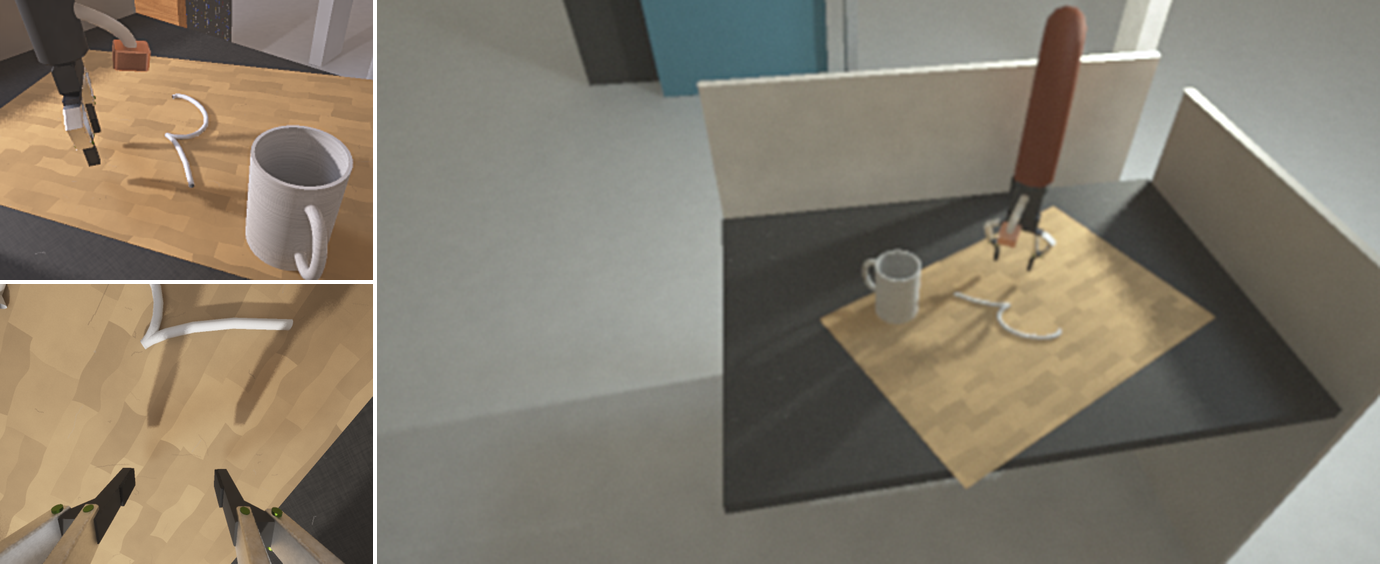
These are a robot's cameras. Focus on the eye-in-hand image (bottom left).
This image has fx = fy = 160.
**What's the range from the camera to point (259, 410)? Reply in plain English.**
Depth: 13.2 cm.

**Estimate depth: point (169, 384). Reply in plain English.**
Around 12.7 cm.

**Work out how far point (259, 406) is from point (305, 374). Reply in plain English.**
Approximately 4.3 cm.

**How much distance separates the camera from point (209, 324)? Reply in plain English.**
About 11.2 cm.

